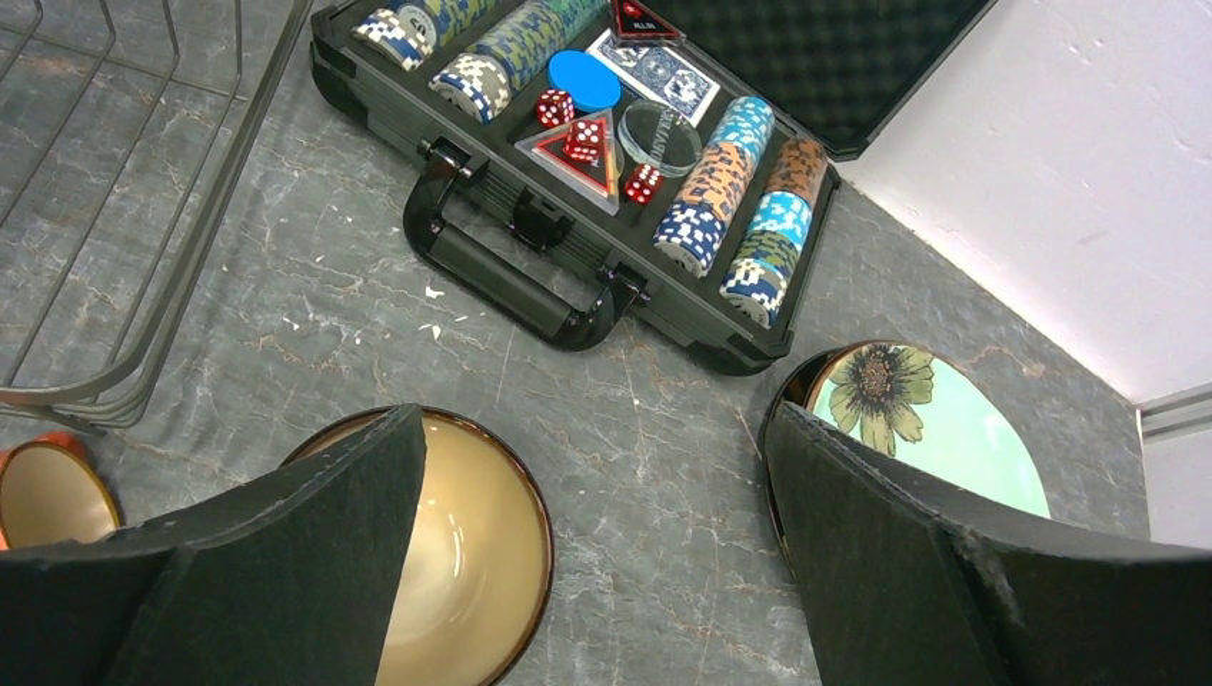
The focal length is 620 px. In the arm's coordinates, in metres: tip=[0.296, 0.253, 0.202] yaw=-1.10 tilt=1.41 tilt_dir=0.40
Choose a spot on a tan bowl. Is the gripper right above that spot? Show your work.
Tan bowl: pixel (473, 592)
Where the gripper would land: (471, 532)
Error right in the image ≈ 0.004 m
Error up in the image ≈ -0.023 m
Image right, in the arm's axes = (cos(yaw), sin(yaw)) = (cos(-1.10), sin(-1.10)) = (0.454, -0.891)
Image up, in the arm's axes = (-sin(yaw), cos(yaw)) = (0.891, 0.454)
Move = error right × image right + error up × image up = 0.004 × (0.454, -0.891) + (-0.023) × (0.891, 0.454) = (-0.019, -0.014) m
New position = tip + move = (0.296, 0.253) + (-0.019, -0.014) = (0.277, 0.239) m
Distance to move = √((-0.019)² + (-0.014)²) = 0.024 m
Lined up (within 0.02 m)? 0.024 ≥ 0.02, so no
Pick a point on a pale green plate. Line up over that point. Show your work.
Pale green plate: pixel (915, 410)
Where the gripper would land: (471, 532)
Error right in the image ≈ 0.298 m
Error up in the image ≈ 0.107 m
Image right, in the arm's axes = (cos(yaw), sin(yaw)) = (cos(-1.10), sin(-1.10)) = (0.454, -0.891)
Image up, in the arm's axes = (-sin(yaw), cos(yaw)) = (0.891, 0.454)
Move = error right × image right + error up × image up = 0.298 × (0.454, -0.891) + 0.107 × (0.891, 0.454) = (0.231, -0.217) m
New position = tip + move = (0.296, 0.253) + (0.231, -0.217) = (0.527, 0.036) m
Distance to move = √(0.231² + (-0.217)²) = 0.317 m
Lined up before the move (within 0.02 m)? 0.317 ≥ 0.02, so no
